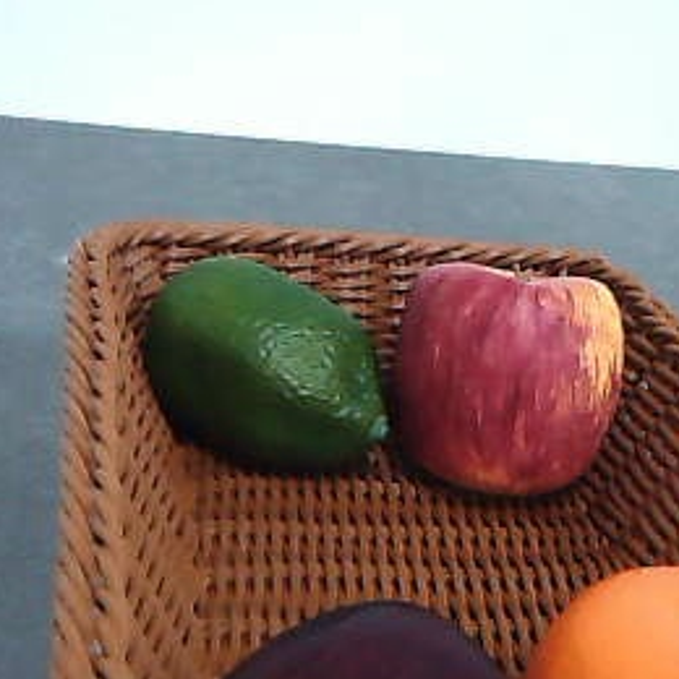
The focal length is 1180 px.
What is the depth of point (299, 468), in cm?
36.5
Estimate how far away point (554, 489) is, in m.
0.389
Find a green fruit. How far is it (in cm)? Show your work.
Location: (262, 369)
Endpoints: (152, 313), (386, 430)
Apparent size = √((386 − 152)² + (430 − 313)²) = 262 px
True size ≈ 8.0 cm
Distance from the camera = focal length × true size ÷ apparent size = 1180 × 8.0 ÷ 262 = 36.0 cm
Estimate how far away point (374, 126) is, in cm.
71.7
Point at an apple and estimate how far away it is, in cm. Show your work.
Location: (507, 364)
Endpoints: (395, 368), (618, 394)
Apparent size = √((618 − 395)² + (394 − 368)²) = 225 px
True size ≈ 6.7 cm
Distance from the camera = focal length × true size ÷ apparent size = 1180 × 6.7 ÷ 225 = 35.1 cm
